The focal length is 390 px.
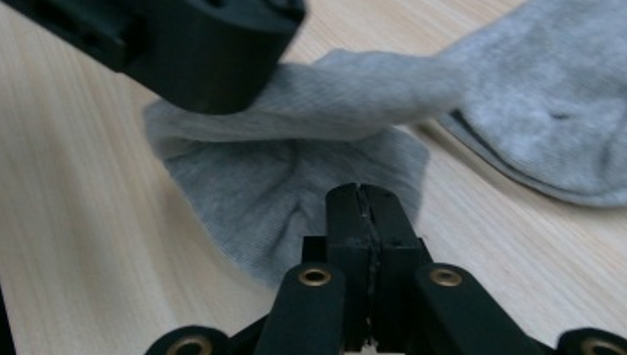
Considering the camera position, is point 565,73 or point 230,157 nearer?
point 230,157

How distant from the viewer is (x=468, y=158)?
0.135m

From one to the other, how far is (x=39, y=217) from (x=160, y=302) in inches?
2.31

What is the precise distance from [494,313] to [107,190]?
0.133 m

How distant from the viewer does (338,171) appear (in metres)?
0.106

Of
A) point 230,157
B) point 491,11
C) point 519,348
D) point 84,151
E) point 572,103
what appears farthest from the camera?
point 491,11

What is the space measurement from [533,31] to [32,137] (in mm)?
194

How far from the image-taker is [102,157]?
0.490 feet

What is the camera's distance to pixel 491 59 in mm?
132

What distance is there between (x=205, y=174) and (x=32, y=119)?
4.29 inches

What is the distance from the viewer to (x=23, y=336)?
11.5cm

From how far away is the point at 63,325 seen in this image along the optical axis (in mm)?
116

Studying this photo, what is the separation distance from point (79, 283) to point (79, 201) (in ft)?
0.103

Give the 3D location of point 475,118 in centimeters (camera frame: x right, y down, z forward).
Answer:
(5.4, -2.0, 12.8)

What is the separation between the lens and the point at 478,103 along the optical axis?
12.9cm

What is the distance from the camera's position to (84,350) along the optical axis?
0.366 ft

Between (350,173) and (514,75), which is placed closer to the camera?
(350,173)

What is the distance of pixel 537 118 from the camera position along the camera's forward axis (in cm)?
12.9

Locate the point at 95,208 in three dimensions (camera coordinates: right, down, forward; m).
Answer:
(-0.077, 0.011, 0.137)

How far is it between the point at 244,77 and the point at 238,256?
0.180 feet

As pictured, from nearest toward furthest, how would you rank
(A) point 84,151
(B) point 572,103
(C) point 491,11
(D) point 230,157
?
1. (D) point 230,157
2. (B) point 572,103
3. (A) point 84,151
4. (C) point 491,11

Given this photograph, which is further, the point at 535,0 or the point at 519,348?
the point at 535,0

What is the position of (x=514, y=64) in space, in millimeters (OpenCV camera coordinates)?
(70, -39, 133)
